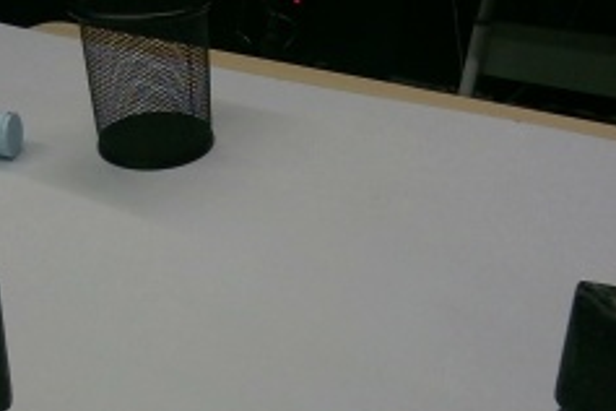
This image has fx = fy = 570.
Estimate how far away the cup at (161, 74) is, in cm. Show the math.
Actual span ~ 7.5 cm
Edges: (90, 78), (209, 72)
Span in pixels = sqrt((209 - 90)**2 + (78 - 72)**2) = 119 px
Depth = focal length * actual span / span in pixels = 570 * 7.5 / 119 = 35.9 cm
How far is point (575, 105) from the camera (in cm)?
176.5
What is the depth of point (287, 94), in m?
0.475
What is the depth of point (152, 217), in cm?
33.2
